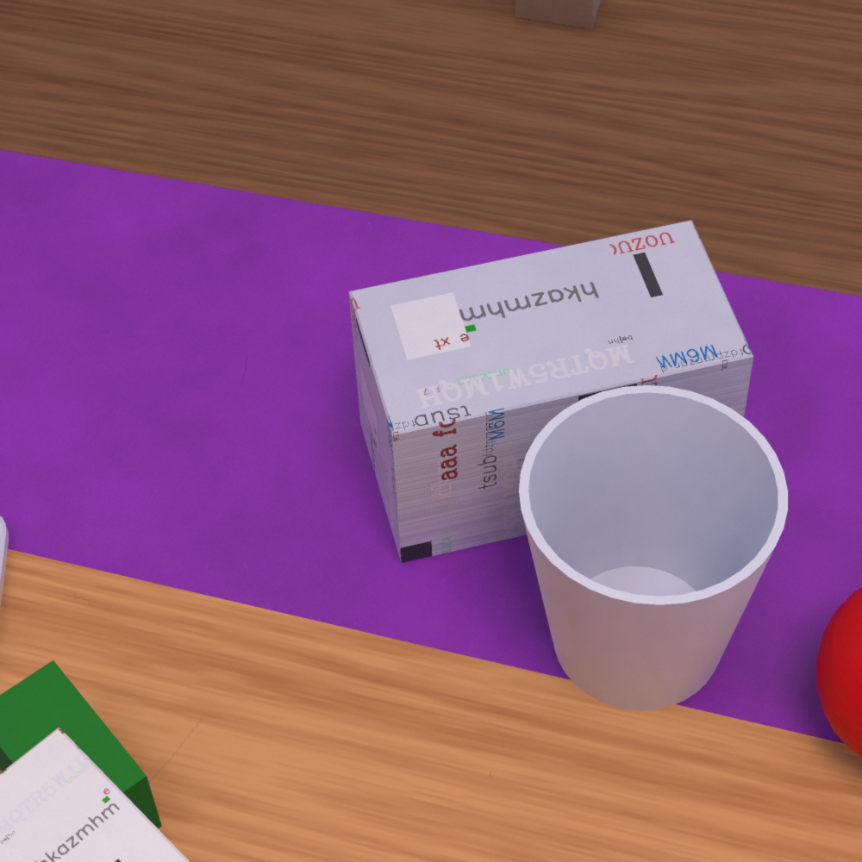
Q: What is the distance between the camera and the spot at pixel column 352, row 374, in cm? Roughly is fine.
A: 77 centimetres
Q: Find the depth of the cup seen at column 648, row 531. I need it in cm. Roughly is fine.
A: 70 centimetres
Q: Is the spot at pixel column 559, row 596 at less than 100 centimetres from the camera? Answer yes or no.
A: Yes
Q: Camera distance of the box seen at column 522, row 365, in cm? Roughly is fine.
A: 67 centimetres
